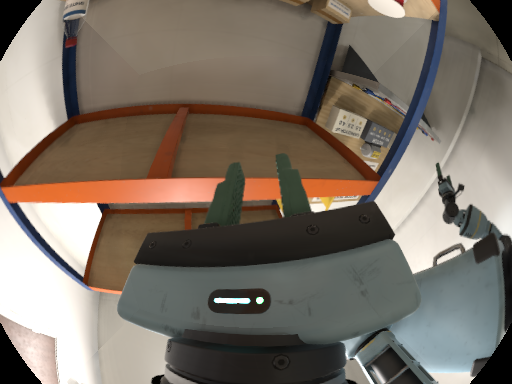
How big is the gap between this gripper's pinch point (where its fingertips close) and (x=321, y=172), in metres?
0.236

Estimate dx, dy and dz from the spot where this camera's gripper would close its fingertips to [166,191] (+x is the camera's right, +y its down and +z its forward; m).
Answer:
(-0.116, 0.021, 0.047)

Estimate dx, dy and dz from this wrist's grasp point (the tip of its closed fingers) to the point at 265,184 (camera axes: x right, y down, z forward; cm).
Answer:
(1.0, 1.1, 8.3)

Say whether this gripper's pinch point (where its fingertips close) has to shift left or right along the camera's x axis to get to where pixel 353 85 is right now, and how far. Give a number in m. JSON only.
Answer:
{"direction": "right", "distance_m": 0.319}

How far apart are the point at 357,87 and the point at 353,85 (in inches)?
0.67

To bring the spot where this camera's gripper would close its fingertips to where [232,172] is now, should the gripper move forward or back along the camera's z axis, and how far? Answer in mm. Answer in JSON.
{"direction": "back", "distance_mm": 18}

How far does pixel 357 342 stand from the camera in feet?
0.649

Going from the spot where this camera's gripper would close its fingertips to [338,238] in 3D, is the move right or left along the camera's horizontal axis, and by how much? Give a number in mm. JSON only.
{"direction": "right", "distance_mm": 25}

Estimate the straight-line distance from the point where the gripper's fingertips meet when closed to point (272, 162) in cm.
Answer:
18.6

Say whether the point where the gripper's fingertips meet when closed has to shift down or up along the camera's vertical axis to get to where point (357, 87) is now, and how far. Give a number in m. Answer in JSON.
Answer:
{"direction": "up", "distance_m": 0.328}

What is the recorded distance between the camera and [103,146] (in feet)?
0.881

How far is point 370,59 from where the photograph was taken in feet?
1.505

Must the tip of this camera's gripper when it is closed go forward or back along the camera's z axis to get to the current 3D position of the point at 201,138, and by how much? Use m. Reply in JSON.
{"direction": "forward", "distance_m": 0.205}

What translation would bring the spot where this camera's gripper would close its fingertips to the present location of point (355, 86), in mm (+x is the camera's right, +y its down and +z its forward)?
(326, -327, 280)

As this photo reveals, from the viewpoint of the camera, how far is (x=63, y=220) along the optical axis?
1.835 ft

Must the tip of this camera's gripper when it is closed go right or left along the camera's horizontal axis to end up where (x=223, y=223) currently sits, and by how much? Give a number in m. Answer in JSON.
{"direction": "left", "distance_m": 0.021}

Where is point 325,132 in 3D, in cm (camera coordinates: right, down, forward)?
(23.0, -19.7, 51.8)
